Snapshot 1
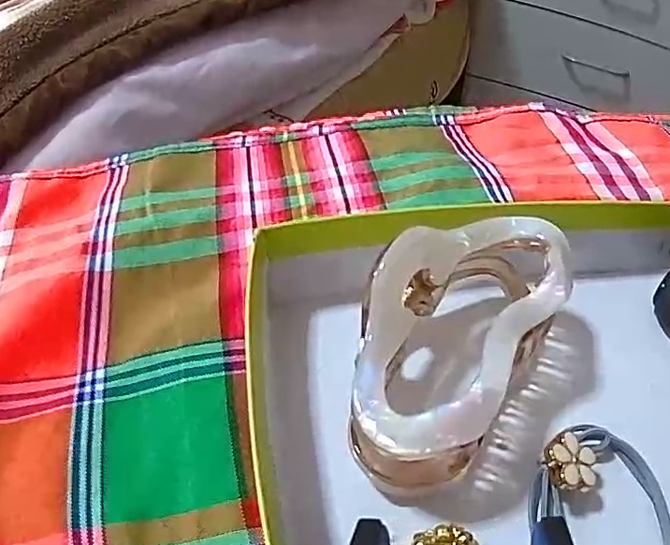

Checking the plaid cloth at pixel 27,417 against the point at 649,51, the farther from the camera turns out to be the point at 649,51.
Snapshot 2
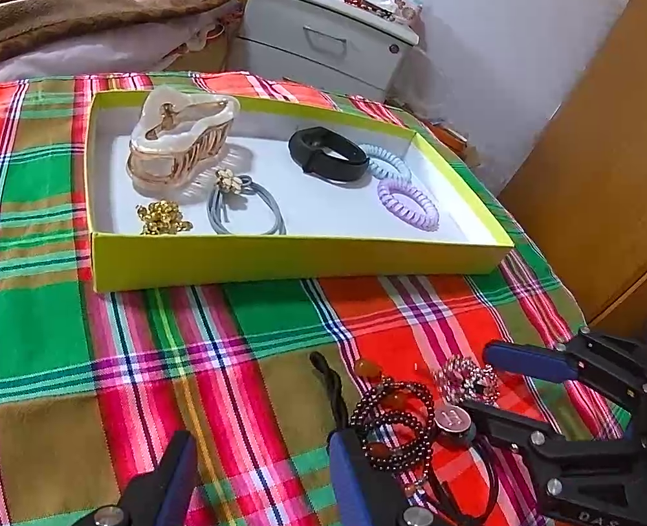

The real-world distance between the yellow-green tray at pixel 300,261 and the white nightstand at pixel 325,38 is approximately 32.8 inches.
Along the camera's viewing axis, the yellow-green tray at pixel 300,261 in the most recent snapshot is 7.6 inches out.
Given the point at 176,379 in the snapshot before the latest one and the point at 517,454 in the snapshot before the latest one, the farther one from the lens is the point at 176,379 in the snapshot before the latest one.
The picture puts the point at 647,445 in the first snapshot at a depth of 6.0 inches.
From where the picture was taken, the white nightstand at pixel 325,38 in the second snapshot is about 32.8 inches away.
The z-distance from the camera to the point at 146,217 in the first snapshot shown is 9.0 inches.
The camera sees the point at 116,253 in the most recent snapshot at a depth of 5.5 inches.
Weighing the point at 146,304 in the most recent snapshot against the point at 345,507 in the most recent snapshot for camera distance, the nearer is the point at 345,507 in the most recent snapshot.
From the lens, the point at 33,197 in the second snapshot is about 6.9 inches away.
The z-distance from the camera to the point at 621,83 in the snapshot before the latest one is 30.1 inches.
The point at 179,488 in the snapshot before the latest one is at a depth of 5.9 inches.
